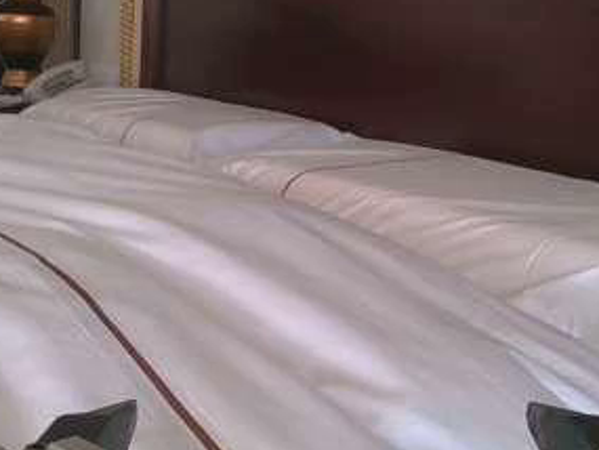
Estimate the camera's range to the spot at pixel x=438, y=141.
Answer: Maybe 140 centimeters.
Tell me the distance between the spot at pixel x=438, y=141 and the spot at pixel x=156, y=78.
Answer: Approximately 99 centimeters.
Based on this photo, what's the distance between the spot at pixel x=446, y=392 and the spot at pixel x=255, y=99?
Answer: I get 146 centimeters.
Can you see whether the spot at pixel x=19, y=181 or the spot at pixel x=156, y=78 is farther from the camera?
Answer: The spot at pixel x=156, y=78, by depth.
How far back from the lens is the spot at pixel x=213, y=15?
Answer: Approximately 193 centimeters.
Which is at a greater distance from the camera, the spot at pixel x=530, y=223 or the spot at pixel x=446, y=392?
Answer: My answer is the spot at pixel x=530, y=223.
